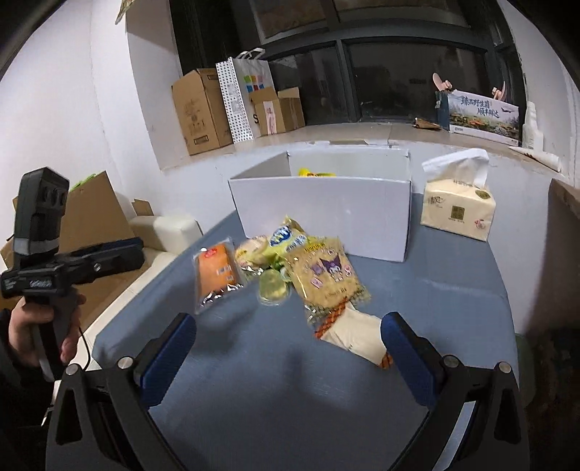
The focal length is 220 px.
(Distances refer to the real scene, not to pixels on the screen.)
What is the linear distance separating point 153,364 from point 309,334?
18.5 cm

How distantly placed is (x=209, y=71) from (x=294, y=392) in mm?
1069

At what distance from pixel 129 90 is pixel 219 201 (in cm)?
72.8

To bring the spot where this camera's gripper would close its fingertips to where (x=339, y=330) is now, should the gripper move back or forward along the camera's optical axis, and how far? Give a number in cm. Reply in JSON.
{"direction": "forward", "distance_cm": 7.7}

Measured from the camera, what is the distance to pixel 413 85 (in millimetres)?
633

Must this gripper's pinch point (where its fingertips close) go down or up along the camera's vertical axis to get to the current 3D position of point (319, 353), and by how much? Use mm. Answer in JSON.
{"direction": "down", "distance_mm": 67}

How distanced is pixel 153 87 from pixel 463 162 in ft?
3.735

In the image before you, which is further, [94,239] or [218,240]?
[94,239]

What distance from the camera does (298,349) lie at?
0.705ft

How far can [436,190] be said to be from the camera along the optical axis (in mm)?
290

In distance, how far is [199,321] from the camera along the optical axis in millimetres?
268

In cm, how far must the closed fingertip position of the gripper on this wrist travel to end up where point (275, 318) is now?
13.2

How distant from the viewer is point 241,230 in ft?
1.470

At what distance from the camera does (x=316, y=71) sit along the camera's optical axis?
79.0 centimetres

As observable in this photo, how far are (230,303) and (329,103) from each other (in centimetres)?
99.9

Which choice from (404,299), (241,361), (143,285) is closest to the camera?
(241,361)

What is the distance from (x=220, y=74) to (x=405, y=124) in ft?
2.569

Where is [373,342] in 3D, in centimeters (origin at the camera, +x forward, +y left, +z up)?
(18.4, -8.1, -8.6)

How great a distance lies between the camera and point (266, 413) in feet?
0.529

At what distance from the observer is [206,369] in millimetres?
208

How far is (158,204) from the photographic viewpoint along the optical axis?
100.1cm

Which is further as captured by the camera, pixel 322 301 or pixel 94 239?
pixel 94 239

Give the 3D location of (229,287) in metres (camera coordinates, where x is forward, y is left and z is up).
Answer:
(0.296, 0.077, -0.051)

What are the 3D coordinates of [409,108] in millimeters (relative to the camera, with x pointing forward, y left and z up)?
(710, -532, 616)

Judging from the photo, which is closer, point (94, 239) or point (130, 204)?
point (94, 239)

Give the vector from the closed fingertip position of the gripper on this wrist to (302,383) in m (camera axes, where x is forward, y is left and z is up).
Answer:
(0.052, -0.015, -0.088)

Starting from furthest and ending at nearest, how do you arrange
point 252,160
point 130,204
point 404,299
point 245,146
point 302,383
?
point 130,204, point 245,146, point 252,160, point 404,299, point 302,383
